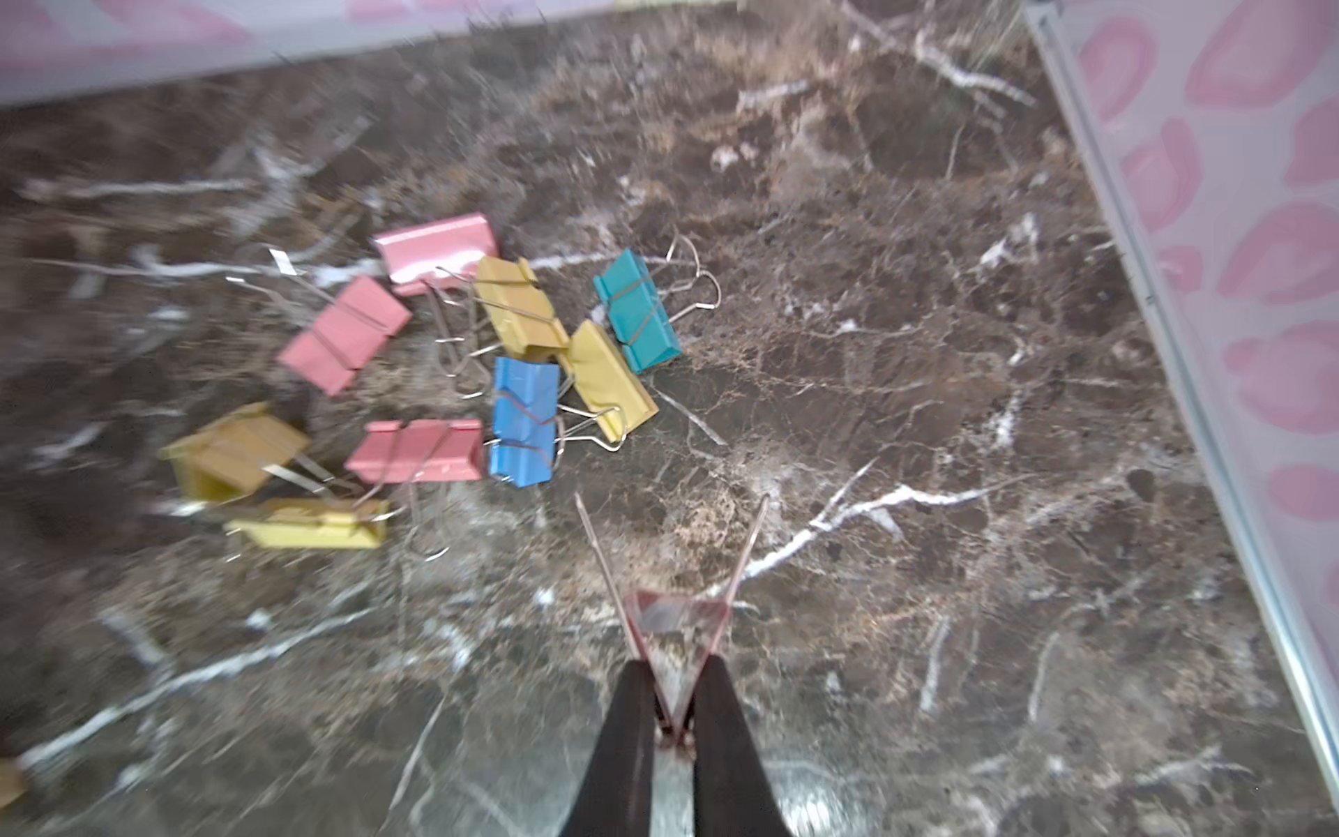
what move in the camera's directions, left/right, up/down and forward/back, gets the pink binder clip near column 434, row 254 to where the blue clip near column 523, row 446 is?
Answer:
0.05 metres to the right, 0.09 metres down, 0.02 metres back
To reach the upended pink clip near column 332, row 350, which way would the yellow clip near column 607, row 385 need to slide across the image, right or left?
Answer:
Left
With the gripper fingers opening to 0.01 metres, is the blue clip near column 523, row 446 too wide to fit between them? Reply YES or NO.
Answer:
YES
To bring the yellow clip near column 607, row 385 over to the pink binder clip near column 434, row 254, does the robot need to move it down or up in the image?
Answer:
Up
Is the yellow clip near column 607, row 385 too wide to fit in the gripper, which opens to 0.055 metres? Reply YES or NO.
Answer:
NO
